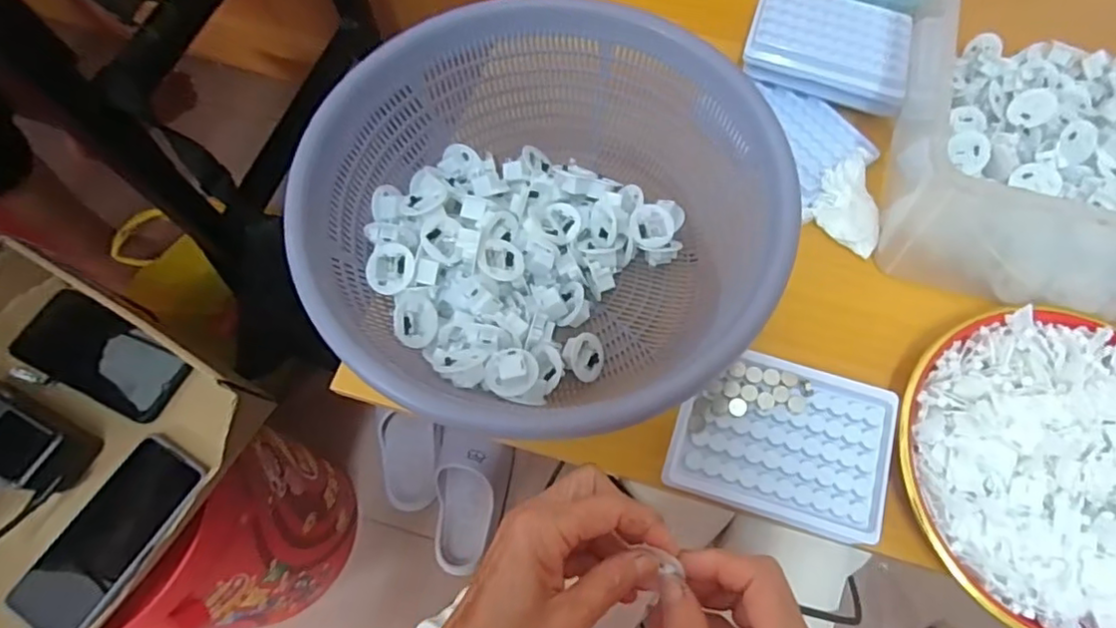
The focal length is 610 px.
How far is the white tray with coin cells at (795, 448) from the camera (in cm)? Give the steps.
Edge pixels: (678, 413), (889, 474)
True span ≈ 14.0 cm
Apparent span = sqrt((889 - 678)^2 + (474 - 413)^2) = 220 px
Distance = focal length * true span / apparent span = 610 * 14.0 / 220 = 38.8 cm
